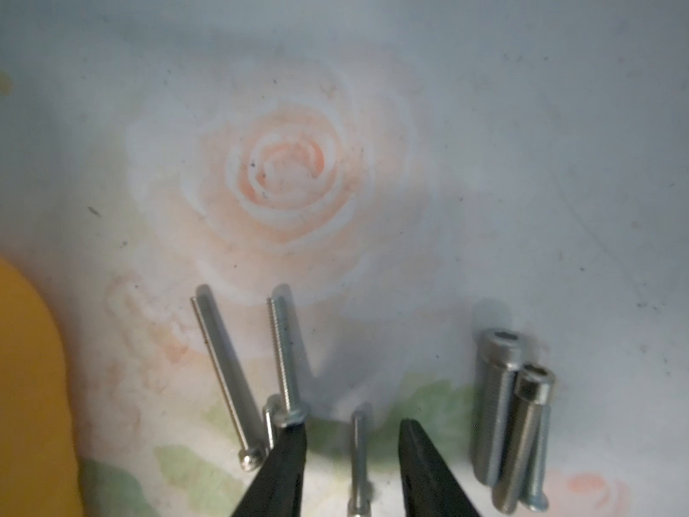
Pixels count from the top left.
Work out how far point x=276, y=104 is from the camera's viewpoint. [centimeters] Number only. 9.0
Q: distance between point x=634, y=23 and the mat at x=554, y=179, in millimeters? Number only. 47
